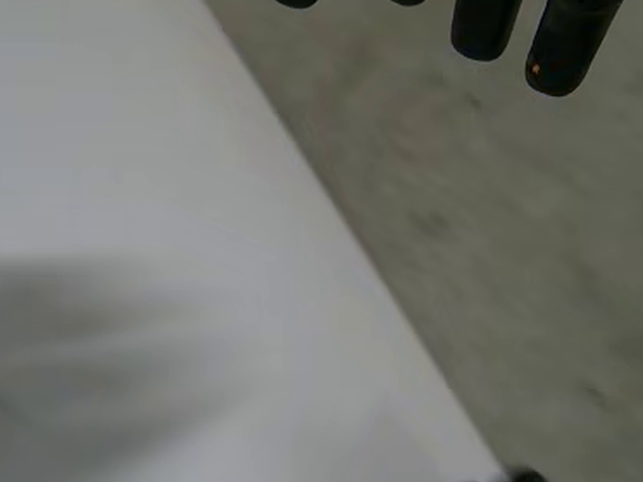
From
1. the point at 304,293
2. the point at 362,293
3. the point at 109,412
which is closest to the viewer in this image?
the point at 109,412

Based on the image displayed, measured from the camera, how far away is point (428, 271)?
664 millimetres

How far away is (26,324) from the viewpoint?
23.0cm

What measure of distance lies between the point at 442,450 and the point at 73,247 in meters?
0.352

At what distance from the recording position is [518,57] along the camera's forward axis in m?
0.633

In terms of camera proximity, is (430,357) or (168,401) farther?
(430,357)

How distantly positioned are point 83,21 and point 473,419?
0.483 m

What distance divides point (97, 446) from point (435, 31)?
21.40 inches

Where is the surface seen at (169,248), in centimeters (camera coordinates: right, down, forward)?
(-7.8, 0.4, 34.5)

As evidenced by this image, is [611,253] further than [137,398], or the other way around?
[611,253]

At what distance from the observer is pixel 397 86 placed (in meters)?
0.673

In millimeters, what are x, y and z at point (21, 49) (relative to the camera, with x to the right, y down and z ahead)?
(-153, -98, 336)

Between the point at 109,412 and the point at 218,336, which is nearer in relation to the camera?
the point at 109,412

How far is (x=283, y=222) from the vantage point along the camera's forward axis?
1.699ft

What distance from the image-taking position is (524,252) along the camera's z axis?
0.633m

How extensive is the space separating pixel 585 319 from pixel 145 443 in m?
0.475

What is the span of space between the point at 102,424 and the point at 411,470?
26.4cm

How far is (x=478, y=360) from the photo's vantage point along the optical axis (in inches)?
25.56

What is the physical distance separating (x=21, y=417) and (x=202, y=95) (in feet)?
1.213

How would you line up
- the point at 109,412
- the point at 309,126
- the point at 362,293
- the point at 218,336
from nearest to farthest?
1. the point at 109,412
2. the point at 218,336
3. the point at 362,293
4. the point at 309,126

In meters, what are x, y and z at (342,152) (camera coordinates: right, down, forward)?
(0.020, -0.090, 0.692)

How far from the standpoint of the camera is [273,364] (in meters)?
0.367

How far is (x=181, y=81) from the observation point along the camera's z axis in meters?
0.512
